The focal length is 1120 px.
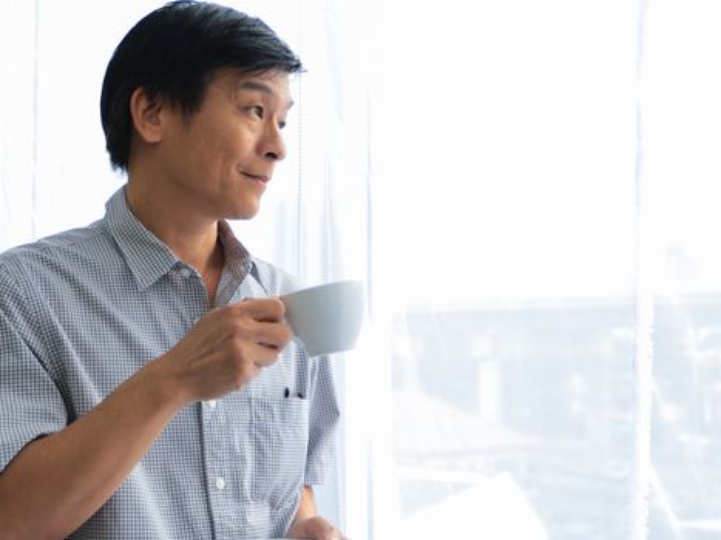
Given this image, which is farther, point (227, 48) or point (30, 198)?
point (30, 198)

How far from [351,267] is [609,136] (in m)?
0.59

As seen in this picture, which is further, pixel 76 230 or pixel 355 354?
pixel 355 354

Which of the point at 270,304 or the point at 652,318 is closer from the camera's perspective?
the point at 270,304

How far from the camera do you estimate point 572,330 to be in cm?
178

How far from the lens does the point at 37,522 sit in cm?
111

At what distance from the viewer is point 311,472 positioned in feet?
4.90

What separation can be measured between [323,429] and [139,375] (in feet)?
1.60

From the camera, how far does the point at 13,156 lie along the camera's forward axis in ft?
9.13

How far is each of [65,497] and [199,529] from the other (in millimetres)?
218

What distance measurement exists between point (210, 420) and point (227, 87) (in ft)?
1.30

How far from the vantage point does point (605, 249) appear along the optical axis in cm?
174

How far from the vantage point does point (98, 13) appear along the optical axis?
2624 millimetres

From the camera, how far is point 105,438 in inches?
42.6

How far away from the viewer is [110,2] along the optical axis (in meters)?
2.60

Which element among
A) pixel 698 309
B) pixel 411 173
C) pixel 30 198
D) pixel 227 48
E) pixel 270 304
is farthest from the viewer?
pixel 30 198

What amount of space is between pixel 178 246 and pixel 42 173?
1.46 meters

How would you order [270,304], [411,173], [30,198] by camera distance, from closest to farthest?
[270,304] → [411,173] → [30,198]

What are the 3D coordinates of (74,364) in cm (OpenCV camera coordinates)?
(-31, 10, 122)

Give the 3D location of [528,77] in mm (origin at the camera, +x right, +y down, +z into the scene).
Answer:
(274, -314, 1834)

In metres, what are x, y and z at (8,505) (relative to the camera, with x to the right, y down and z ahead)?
(-0.36, 0.24, 1.12)

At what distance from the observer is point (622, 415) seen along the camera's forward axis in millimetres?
1710

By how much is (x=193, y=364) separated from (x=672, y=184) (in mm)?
872
